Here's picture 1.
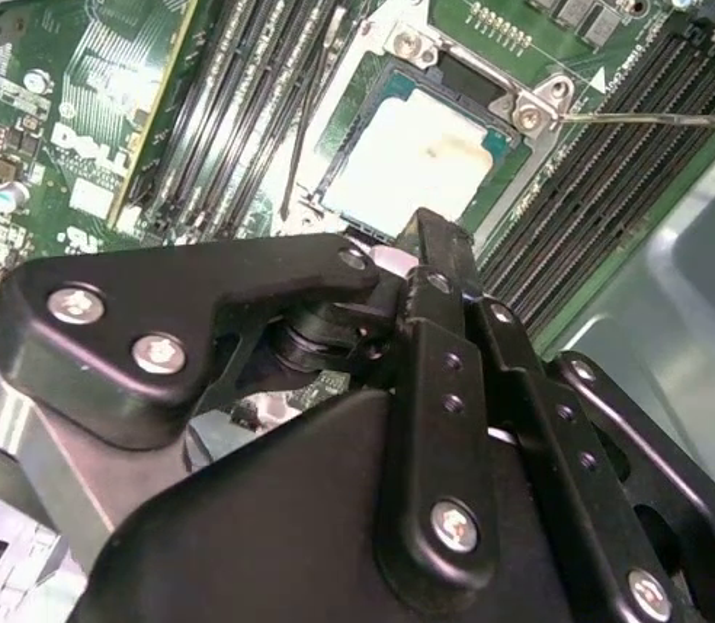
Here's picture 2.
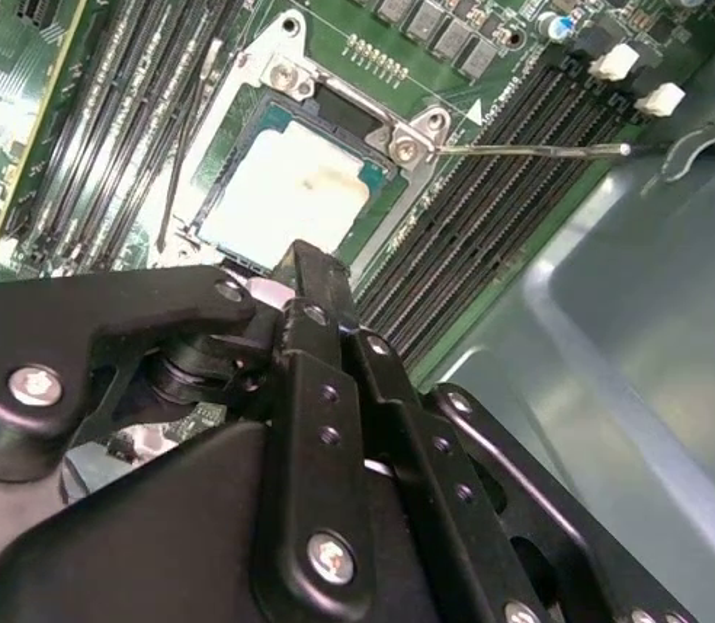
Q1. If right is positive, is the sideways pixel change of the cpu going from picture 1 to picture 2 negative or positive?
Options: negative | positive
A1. negative

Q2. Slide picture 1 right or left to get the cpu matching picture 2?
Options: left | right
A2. left

